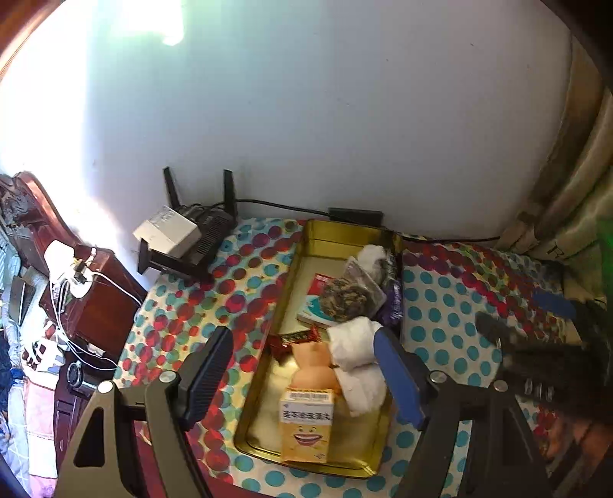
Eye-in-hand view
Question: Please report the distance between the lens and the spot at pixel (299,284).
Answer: About 0.353 meters

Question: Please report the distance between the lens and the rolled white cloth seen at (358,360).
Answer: About 0.223 meters

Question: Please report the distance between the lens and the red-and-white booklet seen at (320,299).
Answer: About 0.272 meters

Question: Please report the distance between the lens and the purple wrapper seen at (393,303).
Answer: About 0.277 meters

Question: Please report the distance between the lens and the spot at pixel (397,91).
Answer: About 0.233 meters

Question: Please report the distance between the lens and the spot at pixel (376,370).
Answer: About 0.227 meters

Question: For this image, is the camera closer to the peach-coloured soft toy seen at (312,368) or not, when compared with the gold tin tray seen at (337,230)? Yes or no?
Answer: Yes

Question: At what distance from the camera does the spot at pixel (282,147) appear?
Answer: About 0.340 meters

